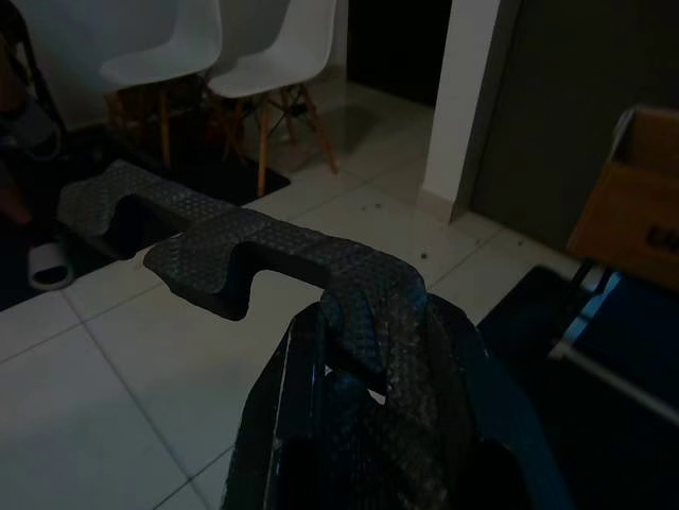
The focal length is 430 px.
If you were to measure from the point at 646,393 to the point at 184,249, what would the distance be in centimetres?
116.1

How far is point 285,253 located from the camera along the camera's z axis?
108mm

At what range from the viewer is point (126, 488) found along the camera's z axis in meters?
0.83

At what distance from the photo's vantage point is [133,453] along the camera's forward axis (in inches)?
34.58

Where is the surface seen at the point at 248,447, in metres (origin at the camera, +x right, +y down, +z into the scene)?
(-0.014, 0.030, 0.066)

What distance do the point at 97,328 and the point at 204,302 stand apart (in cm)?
117.7

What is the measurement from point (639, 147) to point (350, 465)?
3.544ft

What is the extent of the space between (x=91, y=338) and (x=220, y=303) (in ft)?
3.82

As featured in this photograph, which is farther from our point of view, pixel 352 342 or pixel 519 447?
pixel 352 342

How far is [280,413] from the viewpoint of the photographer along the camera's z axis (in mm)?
68

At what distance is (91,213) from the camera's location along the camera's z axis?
13.3cm

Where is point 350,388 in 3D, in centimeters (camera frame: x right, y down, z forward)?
(0.2, 2.7, 8.5)

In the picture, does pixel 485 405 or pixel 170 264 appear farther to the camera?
pixel 170 264

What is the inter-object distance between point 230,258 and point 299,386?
4.9cm

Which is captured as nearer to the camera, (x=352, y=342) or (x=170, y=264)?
(x=352, y=342)

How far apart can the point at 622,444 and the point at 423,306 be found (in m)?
1.03

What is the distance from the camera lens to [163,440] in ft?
2.94

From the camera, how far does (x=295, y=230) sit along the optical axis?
113 millimetres

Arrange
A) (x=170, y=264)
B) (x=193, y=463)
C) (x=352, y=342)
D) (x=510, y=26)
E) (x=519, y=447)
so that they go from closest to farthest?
(x=519, y=447)
(x=352, y=342)
(x=170, y=264)
(x=193, y=463)
(x=510, y=26)

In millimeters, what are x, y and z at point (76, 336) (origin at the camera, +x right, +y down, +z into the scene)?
(-668, 215, 1093)

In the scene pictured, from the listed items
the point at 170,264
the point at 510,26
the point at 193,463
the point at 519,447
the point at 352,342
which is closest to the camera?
the point at 519,447

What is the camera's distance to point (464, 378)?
70 mm

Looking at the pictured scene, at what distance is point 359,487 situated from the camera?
0.07 meters
